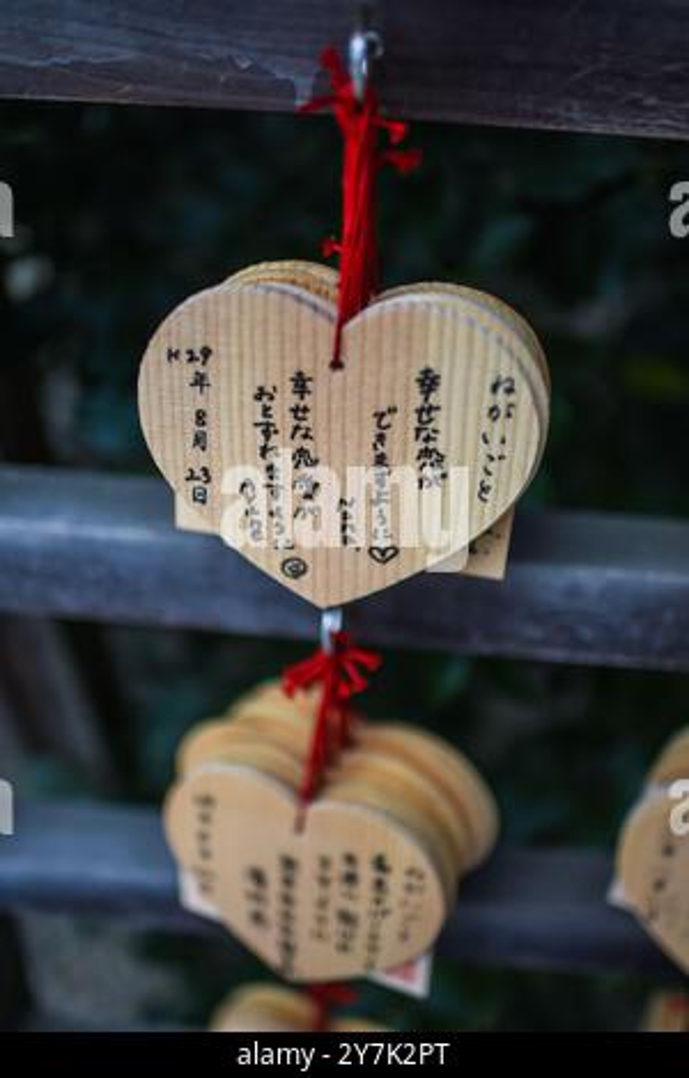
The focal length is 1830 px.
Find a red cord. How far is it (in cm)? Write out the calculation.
Position in the image: (359, 187)
Edge pixels: (338, 54), (341, 366)
Apparent size = sqrt((341 - 338)**2 + (366 - 54)**2) = 312 px
True size ~ 7.3 cm
Distance from the camera = focal length * true size / apparent size = 1830 * 7.3 / 312 = 42.8 cm
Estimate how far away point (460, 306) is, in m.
0.419
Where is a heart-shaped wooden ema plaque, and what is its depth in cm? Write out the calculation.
Position in the image: (338, 426)
Edge pixels: (141, 407), (536, 449)
Apparent size = sqrt((536 - 141)**2 + (449 - 407)**2) = 397 px
True size ~ 9.6 cm
Distance from the camera = focal length * true size / apparent size = 1830 * 9.6 / 397 = 44.3 cm
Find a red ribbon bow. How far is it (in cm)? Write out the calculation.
Position in the image: (334, 697)
Edge pixels: (304, 803), (345, 633)
Apparent size = sqrt((345 - 304)**2 + (803 - 633)**2) = 175 px
True size ~ 4.9 cm
Distance from the camera = focal length * true size / apparent size = 1830 * 4.9 / 175 = 51.2 cm
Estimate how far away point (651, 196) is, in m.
0.666
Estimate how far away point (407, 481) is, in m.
0.445
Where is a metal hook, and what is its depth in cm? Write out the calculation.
Position in the image: (364, 58)
Edge pixels: (357, 99), (368, 31)
Apparent size = sqrt((368 - 357)**2 + (99 - 31)**2) = 69 px
True size ~ 1.6 cm
Distance from the camera = focal length * true size / apparent size = 1830 * 1.6 / 69 = 42.4 cm
